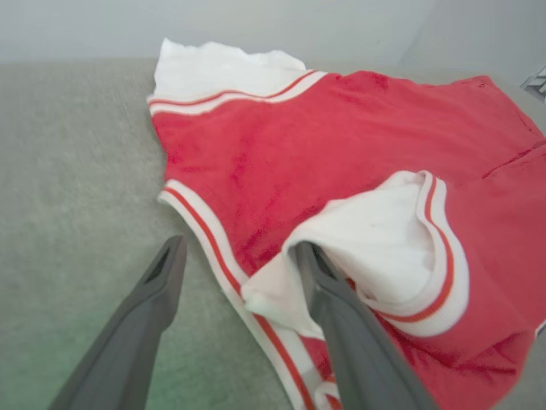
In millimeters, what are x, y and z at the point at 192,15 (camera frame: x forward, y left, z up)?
(341, 103, 246)

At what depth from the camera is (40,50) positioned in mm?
295

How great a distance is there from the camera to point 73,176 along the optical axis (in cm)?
17.3

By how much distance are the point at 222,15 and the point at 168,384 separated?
411 millimetres

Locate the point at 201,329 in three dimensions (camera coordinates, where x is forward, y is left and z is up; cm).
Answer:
(13.5, 3.5, -6.1)

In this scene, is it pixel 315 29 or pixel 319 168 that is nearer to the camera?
pixel 319 168

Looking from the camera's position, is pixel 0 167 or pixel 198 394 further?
pixel 0 167

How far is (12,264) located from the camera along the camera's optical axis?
0.131m

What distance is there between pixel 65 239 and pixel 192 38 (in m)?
0.330

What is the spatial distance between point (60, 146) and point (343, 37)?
45.6 cm

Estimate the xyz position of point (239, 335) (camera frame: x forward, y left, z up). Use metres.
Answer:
(0.138, 0.017, -0.064)

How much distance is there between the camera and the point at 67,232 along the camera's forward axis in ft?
0.486

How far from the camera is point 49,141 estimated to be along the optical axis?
18.7cm

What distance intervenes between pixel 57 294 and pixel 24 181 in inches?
3.49

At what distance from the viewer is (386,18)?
0.470m

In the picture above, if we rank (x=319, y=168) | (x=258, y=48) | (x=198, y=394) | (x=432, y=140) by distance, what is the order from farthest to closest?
(x=258, y=48)
(x=432, y=140)
(x=319, y=168)
(x=198, y=394)

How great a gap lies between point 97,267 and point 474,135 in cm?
37.1

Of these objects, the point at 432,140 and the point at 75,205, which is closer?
the point at 75,205

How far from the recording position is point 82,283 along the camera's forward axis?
134mm

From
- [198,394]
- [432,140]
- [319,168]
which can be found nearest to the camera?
[198,394]

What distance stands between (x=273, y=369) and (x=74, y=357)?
0.090 metres

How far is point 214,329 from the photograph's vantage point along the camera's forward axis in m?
0.137

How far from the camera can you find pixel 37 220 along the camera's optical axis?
0.488 ft
